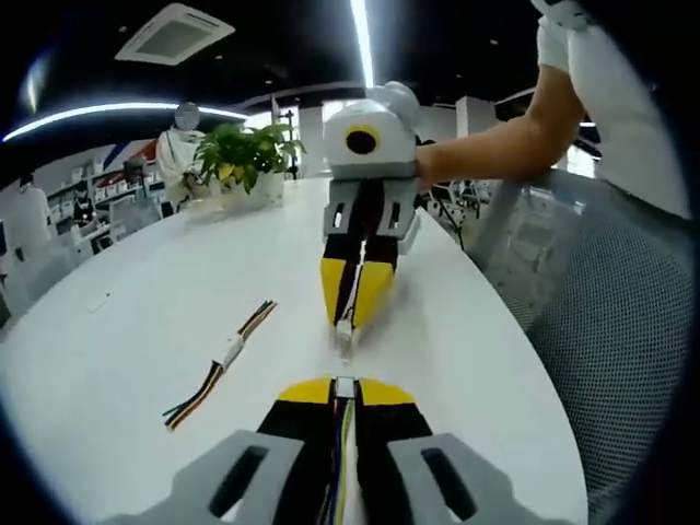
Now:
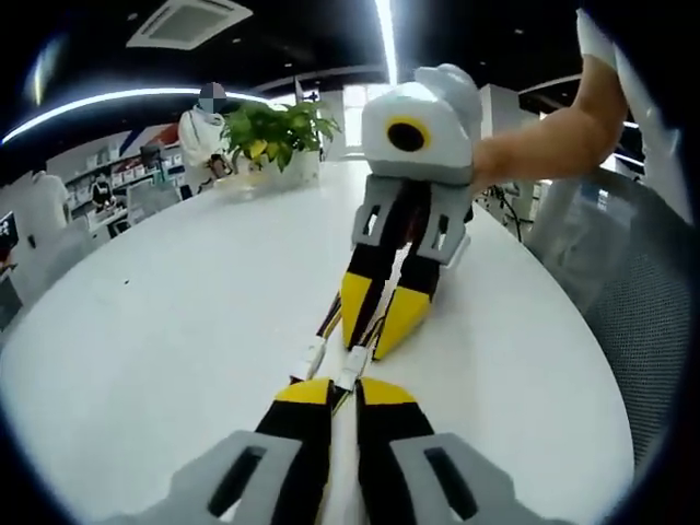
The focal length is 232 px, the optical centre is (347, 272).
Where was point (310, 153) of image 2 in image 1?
[275, 175]
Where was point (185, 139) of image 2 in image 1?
[162, 157]
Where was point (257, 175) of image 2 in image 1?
[227, 196]
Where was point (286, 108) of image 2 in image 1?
[252, 132]
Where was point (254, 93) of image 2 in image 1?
[235, 109]
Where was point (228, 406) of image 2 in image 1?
[173, 381]
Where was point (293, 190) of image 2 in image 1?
[260, 210]
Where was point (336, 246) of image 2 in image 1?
[279, 261]
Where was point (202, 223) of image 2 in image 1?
[176, 242]
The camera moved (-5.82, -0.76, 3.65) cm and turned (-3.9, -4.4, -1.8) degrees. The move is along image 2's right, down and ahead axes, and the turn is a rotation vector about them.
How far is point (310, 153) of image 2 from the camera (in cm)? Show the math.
In image 1: (275, 175)
Lens distortion: too large to triangulate
Depth ~ 63.7 cm
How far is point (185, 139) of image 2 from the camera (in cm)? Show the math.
In image 1: (162, 157)
Lens distortion: too large to triangulate
Depth ~ 102.1 cm
